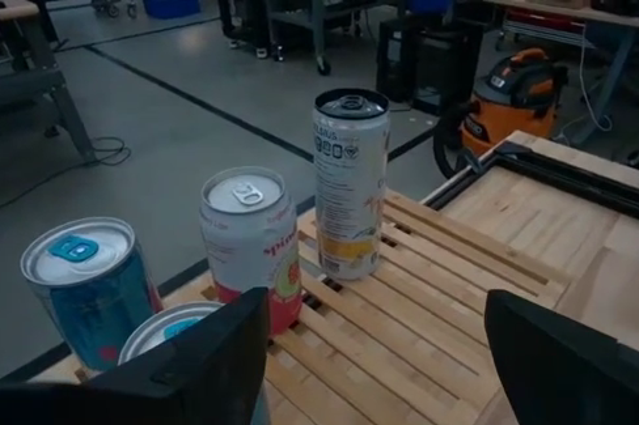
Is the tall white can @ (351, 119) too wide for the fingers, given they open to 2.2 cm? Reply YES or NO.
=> YES
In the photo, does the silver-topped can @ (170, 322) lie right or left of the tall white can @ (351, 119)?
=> left
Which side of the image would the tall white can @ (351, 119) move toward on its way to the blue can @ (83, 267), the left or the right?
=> left
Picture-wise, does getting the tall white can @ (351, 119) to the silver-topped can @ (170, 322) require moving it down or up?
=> down
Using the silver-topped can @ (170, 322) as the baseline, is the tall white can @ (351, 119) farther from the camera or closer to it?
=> farther
